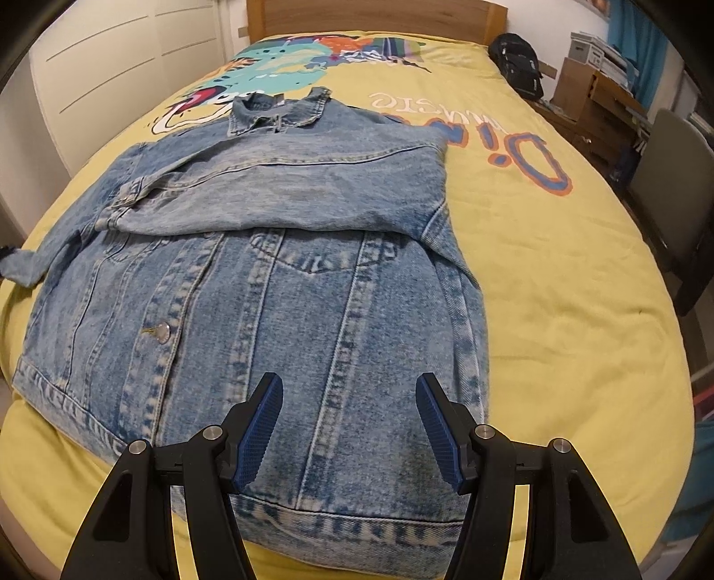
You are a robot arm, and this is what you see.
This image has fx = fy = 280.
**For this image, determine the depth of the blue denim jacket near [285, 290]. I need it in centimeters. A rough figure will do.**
18cm

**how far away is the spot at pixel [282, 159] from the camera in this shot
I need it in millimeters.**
261mm

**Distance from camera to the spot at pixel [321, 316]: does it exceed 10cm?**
yes

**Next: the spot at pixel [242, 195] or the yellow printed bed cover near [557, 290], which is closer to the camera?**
the yellow printed bed cover near [557, 290]

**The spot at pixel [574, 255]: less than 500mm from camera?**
yes

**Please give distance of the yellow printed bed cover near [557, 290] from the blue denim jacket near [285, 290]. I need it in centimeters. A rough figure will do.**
23cm

